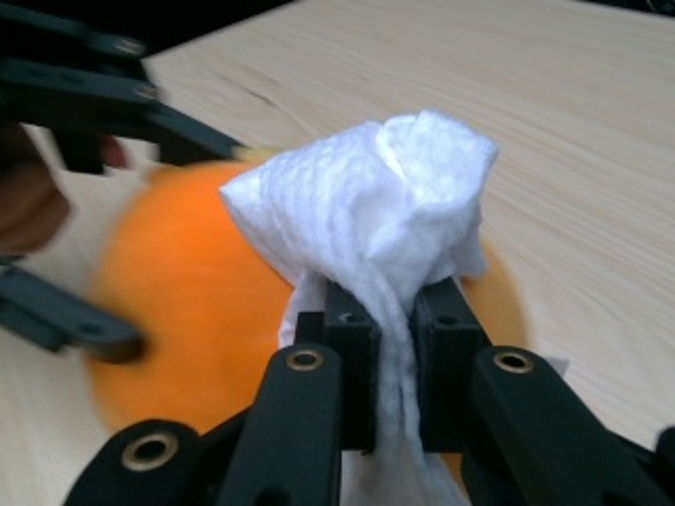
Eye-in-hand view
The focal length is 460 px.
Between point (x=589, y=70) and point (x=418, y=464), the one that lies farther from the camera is point (x=589, y=70).
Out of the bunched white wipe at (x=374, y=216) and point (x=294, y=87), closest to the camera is the bunched white wipe at (x=374, y=216).
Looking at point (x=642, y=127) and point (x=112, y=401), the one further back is point (x=642, y=127).
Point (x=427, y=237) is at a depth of 9 centimetres.
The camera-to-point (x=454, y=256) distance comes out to 10 centimetres.
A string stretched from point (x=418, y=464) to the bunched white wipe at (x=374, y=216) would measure 5 centimetres.
